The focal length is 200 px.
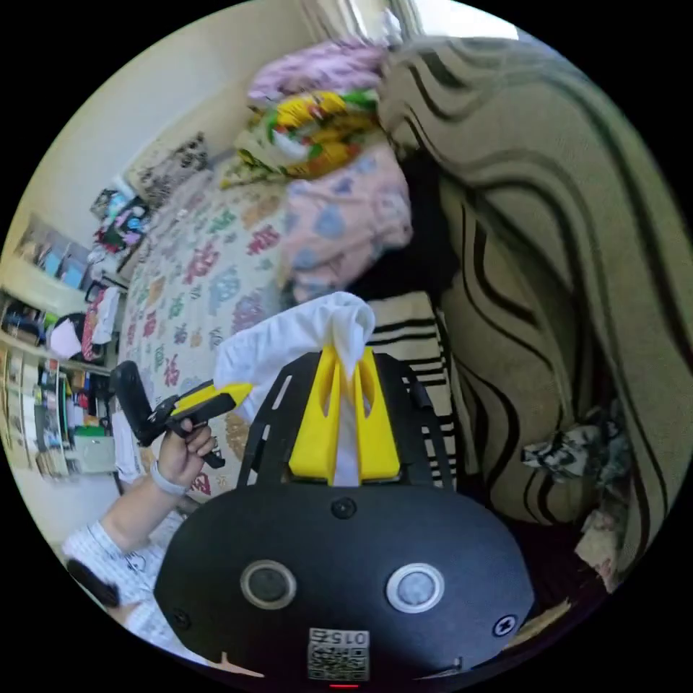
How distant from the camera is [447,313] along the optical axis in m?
0.291

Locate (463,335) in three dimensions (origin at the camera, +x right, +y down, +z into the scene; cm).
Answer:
(16.8, -2.2, 26.4)

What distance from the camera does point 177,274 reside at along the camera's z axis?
613mm

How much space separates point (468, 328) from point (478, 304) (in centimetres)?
3.9

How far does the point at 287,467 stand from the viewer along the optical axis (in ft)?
0.195

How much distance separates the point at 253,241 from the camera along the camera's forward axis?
520 mm

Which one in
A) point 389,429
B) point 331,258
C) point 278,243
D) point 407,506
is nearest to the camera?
point 407,506

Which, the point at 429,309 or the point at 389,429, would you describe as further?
the point at 429,309

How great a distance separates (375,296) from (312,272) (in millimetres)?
101

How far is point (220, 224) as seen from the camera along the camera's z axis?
0.615m

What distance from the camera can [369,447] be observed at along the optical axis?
6.5 centimetres

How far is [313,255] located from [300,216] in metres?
0.078

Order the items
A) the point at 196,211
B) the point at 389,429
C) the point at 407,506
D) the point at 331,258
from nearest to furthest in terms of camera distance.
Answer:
the point at 407,506 < the point at 389,429 < the point at 331,258 < the point at 196,211

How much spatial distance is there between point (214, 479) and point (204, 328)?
1.314ft

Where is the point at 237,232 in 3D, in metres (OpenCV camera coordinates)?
(-0.371, -0.398, 0.559)

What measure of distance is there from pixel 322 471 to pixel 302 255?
0.956 ft

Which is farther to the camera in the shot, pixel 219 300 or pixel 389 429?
pixel 219 300

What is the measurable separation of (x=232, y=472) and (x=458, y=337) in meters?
0.528

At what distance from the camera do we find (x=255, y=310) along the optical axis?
1.465 ft

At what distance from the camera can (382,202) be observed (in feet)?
0.762

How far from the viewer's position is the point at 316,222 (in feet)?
0.865

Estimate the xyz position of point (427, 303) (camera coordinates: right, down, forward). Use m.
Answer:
(0.118, -0.069, 0.280)

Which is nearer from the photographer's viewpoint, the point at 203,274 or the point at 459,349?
the point at 459,349
